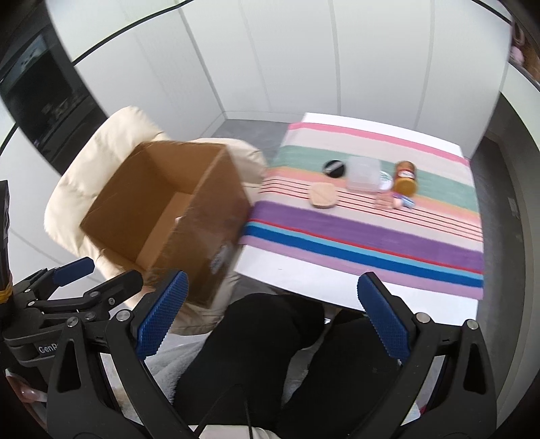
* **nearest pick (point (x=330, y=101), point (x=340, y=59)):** Point (x=340, y=59).
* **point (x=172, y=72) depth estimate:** 94.4 centimeters.
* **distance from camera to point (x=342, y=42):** 70.4 centimeters.
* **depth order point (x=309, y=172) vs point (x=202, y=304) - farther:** Point (x=309, y=172).
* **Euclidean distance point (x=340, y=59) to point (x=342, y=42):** 10.2 centimeters.
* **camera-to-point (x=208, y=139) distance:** 54.2 centimeters.
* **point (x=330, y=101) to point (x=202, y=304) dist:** 118.2 centimeters.
